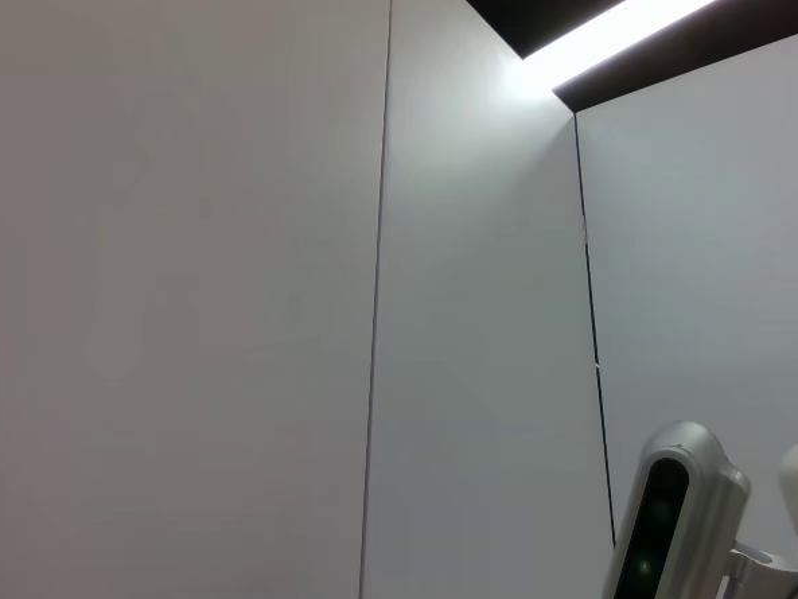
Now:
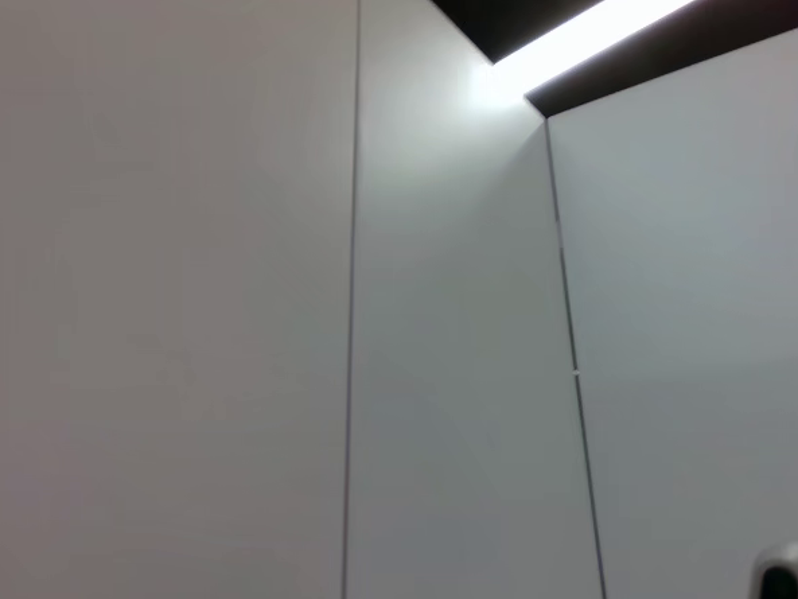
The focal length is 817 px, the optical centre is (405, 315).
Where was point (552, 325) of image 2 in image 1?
[575, 318]
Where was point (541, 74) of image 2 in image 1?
[570, 69]
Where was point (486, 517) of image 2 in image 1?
[506, 504]
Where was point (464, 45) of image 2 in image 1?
[494, 40]
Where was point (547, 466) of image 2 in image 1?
[567, 457]
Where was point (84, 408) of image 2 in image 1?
[126, 387]
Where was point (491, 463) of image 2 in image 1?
[512, 452]
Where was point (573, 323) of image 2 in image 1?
[597, 317]
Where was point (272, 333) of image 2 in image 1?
[302, 320]
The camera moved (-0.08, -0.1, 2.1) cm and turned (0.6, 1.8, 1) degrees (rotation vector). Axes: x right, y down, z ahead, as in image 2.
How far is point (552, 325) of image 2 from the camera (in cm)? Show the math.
Match in image 1: (575, 318)
Lens distortion: small
Corrected for the turn = (575, 318) rotated by (-0.6, -1.8, -1) degrees = (549, 324)
Disparity in x = 549 - 552 = -3 px, too small to triangulate
Depth by eye ≈ 100.6 cm
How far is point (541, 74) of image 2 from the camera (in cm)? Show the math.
Match in image 1: (570, 69)
Lens distortion: small
Corrected for the turn = (570, 69) rotated by (-0.6, -1.8, -1) degrees = (539, 77)
Disparity in y = 77 - 74 = 3 px, too small to triangulate
Depth by eye ≈ 211.9 cm
